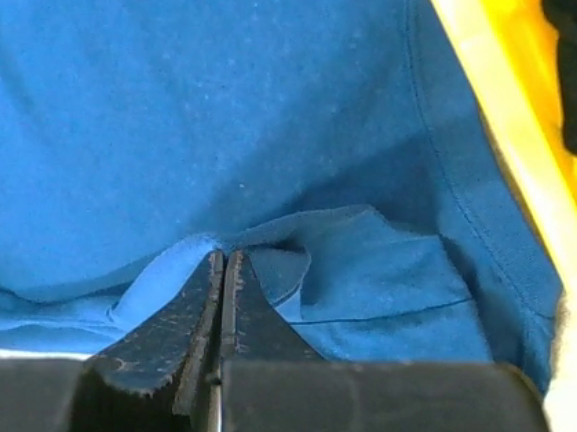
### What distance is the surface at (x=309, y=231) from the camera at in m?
0.253

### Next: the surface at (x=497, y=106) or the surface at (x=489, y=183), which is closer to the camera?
surface at (x=497, y=106)

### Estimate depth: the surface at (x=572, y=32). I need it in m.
0.171

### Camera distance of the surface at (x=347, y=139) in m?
0.258

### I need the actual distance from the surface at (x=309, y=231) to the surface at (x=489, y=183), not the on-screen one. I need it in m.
0.081

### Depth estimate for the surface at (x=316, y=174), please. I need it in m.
0.272

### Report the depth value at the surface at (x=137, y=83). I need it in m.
0.299

